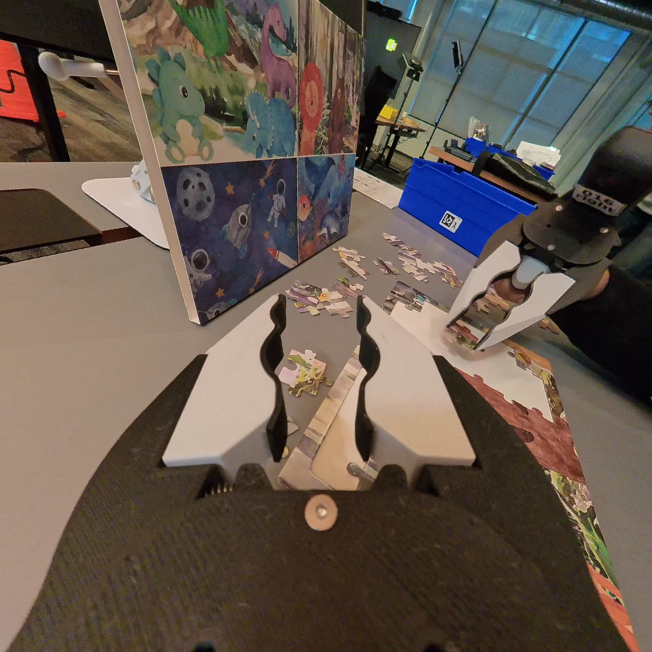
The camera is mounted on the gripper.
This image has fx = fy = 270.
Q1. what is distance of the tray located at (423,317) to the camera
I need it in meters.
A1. Estimated at 0.334 meters.

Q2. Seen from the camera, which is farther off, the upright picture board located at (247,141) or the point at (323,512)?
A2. Farther: the upright picture board located at (247,141)

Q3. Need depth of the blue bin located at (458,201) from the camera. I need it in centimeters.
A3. That's 55.4 centimeters.

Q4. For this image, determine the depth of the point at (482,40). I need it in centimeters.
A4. The depth is 455.7 centimeters.

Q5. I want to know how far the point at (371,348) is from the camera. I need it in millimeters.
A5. I'd say 104 millimeters.

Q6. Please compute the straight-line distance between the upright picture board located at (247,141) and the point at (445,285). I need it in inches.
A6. approx 13.1 inches

